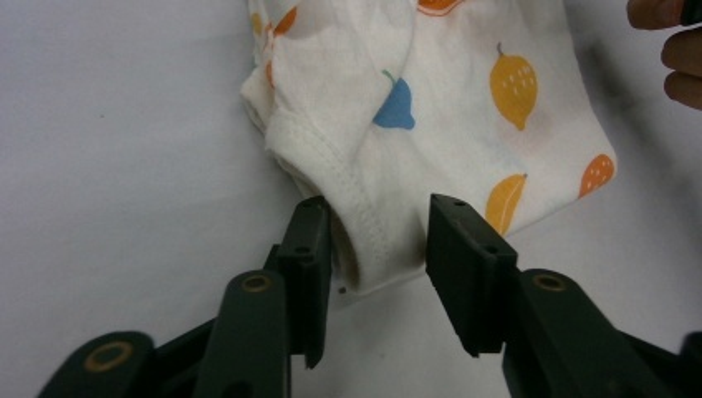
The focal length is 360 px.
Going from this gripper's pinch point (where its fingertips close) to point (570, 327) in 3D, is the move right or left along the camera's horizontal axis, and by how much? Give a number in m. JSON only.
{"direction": "right", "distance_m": 0.024}

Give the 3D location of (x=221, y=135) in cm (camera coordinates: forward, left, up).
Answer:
(10.7, 3.9, 1.9)

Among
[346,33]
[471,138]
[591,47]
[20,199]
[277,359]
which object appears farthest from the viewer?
[591,47]

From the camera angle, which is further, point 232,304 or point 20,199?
point 20,199

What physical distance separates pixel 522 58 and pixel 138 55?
0.153m

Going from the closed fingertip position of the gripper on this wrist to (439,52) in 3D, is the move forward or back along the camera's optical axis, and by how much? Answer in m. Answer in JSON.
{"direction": "forward", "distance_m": 0.031}

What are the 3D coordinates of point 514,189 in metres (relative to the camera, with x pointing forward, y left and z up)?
(0.145, -0.066, 0.004)

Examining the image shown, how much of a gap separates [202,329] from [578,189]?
16.1cm

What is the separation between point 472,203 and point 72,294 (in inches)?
4.83

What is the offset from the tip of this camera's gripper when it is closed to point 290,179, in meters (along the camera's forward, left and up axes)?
(0.000, 0.029, 0.014)

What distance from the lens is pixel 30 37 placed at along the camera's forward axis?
0.091m

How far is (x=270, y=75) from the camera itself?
9.7 centimetres

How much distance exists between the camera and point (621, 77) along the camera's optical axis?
221 mm

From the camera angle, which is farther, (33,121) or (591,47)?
(591,47)

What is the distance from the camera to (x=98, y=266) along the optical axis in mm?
88

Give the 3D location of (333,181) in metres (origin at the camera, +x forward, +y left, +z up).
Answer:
(0.094, 0.005, 0.005)

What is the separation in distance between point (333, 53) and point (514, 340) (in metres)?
0.088

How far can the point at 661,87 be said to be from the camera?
0.790ft

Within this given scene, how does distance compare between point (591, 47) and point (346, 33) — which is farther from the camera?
point (591, 47)

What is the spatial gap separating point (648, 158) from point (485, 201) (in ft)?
0.493

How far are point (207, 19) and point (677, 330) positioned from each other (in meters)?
0.263

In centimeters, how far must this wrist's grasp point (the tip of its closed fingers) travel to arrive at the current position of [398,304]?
3.0

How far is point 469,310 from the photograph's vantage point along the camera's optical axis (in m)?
0.072

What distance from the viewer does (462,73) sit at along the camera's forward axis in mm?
148

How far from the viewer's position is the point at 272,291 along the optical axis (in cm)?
6.4

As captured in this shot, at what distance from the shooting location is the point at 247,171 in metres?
0.108

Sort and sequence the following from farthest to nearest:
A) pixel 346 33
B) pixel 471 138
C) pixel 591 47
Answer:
pixel 591 47 > pixel 471 138 > pixel 346 33
